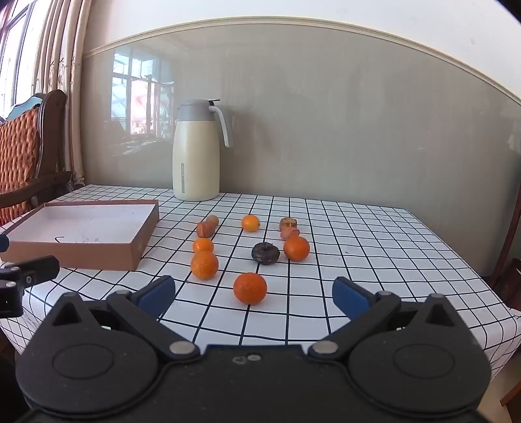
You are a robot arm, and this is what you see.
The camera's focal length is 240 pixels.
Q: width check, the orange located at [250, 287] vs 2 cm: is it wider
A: yes
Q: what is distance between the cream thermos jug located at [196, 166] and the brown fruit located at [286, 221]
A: roughly 28 cm
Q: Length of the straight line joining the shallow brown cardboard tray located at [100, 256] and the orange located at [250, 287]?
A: roughly 23 cm
